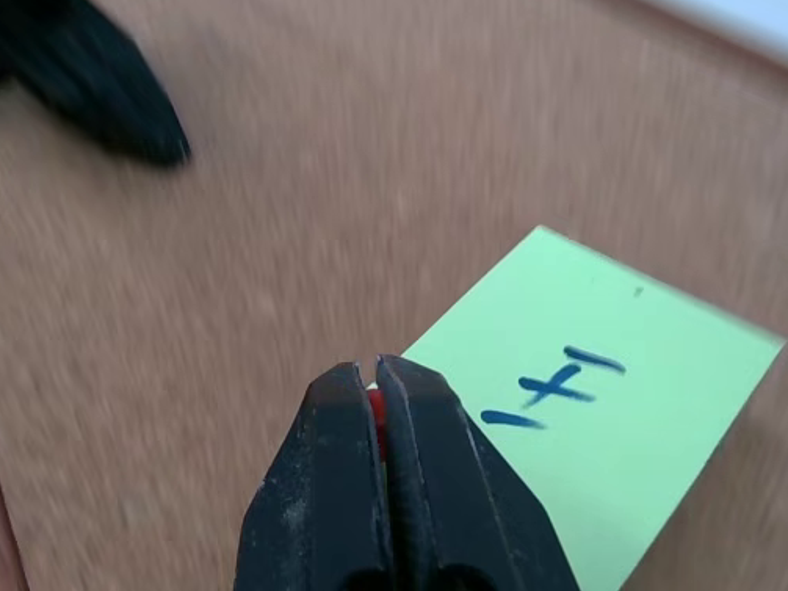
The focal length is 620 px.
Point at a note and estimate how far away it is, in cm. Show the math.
Pixel: (602, 378)
Opposite edges: (447, 312), (693, 482)
Span in pixels = sqrt((693 - 447)^2 + (482 - 312)^2) = 299 px
Real span ≈ 5.2 cm
Distance from the camera = focal length * real span / span in pixels = 620 * 5.2 / 299 = 10.8 cm
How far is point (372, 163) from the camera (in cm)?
18.6
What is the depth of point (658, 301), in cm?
11.9
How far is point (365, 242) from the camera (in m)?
0.165
